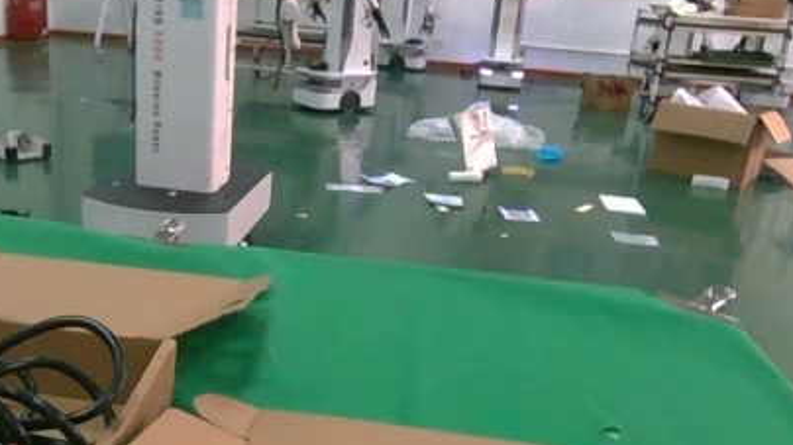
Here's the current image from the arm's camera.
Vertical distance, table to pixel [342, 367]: 0.00 metres
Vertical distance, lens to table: 0.29 metres
